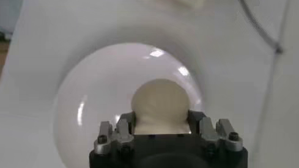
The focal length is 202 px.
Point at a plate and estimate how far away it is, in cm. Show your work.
Position in the image: (88, 104)
Opposite edges: (55, 138), (180, 62)
Size in the image = √((180 - 55)² + (138 - 62)²) = 146 px
Physical size ≈ 29.6 cm
Depth = focal length · physical size / size in the image = 202 · 29.6 / 146 = 41.0 cm
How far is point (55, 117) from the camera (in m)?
0.386
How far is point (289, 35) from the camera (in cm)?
52.5
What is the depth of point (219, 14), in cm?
49.2
